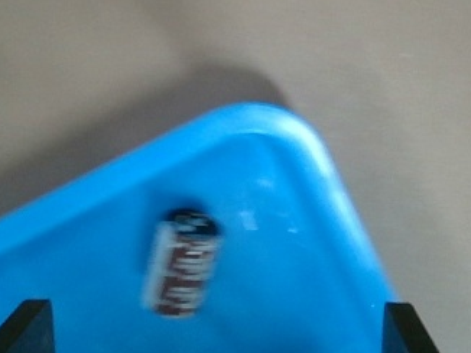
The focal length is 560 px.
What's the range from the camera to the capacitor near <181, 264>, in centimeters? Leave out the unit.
26.2

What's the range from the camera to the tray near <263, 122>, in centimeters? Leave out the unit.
24.3

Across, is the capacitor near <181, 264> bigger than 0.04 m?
no

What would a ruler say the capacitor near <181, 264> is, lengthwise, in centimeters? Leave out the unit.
5.2

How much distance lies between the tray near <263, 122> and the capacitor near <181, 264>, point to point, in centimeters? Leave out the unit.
7.9

